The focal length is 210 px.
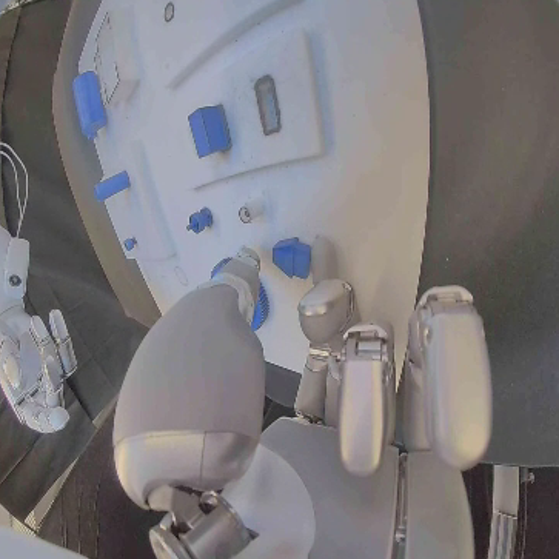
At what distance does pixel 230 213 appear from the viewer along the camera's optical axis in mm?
158

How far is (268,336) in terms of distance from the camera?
0.205m

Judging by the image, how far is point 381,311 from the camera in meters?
0.126

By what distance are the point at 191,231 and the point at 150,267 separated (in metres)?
0.153

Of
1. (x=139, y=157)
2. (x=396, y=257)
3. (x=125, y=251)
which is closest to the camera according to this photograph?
(x=396, y=257)

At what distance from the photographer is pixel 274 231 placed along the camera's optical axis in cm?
14.4

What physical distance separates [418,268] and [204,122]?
0.138 metres

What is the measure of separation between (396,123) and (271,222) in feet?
0.298

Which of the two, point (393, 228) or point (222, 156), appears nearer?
point (393, 228)

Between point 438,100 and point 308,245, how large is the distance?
100 mm

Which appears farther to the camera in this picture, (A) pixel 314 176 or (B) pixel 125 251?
(B) pixel 125 251

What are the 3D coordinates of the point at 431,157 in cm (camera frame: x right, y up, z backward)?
(7.6, 5.1, -8.2)

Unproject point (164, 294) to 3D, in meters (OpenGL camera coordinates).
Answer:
(-0.190, -0.017, -0.312)

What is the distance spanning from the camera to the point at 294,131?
0.328 ft

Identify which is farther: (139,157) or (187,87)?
(139,157)

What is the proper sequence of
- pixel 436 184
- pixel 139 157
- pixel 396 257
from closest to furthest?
1. pixel 436 184
2. pixel 396 257
3. pixel 139 157

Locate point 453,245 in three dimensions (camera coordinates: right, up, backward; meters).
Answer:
(0.098, 0.018, -0.093)

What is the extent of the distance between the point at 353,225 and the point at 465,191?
0.065 metres

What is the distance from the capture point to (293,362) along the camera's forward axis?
206 mm

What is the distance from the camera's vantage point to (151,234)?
0.707ft

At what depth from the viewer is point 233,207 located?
15.4 cm

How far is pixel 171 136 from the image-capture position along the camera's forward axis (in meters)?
0.150

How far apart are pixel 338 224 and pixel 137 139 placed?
0.211m
